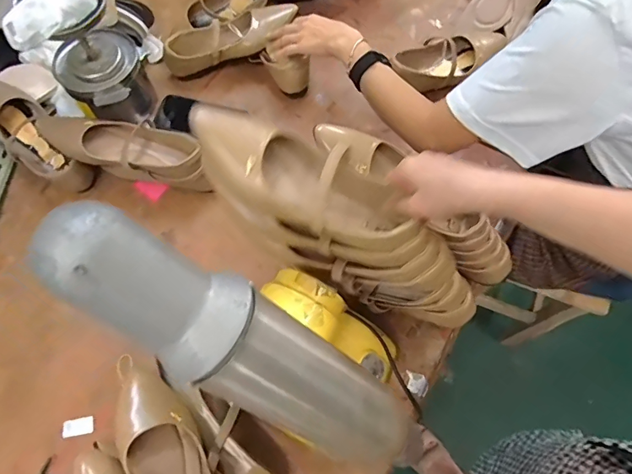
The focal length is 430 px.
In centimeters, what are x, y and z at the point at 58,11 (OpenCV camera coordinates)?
(-35.4, -30.9, 58.7)

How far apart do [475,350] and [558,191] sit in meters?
1.135

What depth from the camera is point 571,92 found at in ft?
1.650

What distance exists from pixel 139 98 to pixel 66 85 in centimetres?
11.3

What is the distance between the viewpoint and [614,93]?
1.615ft

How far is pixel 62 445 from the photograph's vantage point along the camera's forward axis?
593 millimetres

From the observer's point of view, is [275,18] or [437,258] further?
[275,18]

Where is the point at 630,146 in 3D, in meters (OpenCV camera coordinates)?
(0.403, -0.116, 0.548)

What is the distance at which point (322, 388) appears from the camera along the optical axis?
0.249 meters

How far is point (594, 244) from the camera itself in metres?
0.365

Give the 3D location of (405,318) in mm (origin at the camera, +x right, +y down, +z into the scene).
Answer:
(136, 125, 651)

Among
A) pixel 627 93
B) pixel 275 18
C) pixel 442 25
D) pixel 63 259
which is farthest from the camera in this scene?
pixel 442 25

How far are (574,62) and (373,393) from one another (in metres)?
0.437

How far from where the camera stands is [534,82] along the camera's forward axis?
19.95 inches

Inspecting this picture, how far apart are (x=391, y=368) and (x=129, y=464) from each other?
334 millimetres

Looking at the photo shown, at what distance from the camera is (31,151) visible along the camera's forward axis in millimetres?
735

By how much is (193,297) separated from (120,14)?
79.6 centimetres

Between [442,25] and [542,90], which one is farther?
[442,25]

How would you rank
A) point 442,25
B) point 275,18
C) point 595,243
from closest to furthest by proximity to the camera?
1. point 595,243
2. point 275,18
3. point 442,25

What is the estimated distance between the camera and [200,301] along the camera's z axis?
0.195 metres

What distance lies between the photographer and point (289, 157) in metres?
0.466

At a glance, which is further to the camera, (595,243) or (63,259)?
(595,243)
